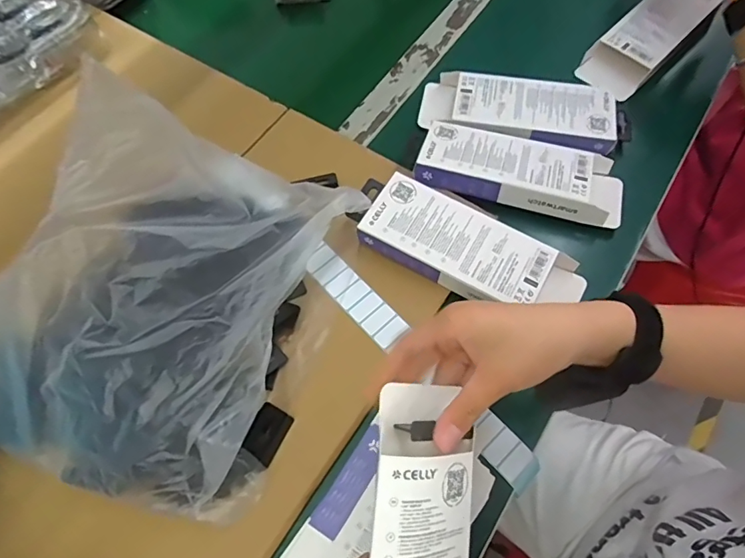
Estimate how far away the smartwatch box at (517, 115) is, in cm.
51.2
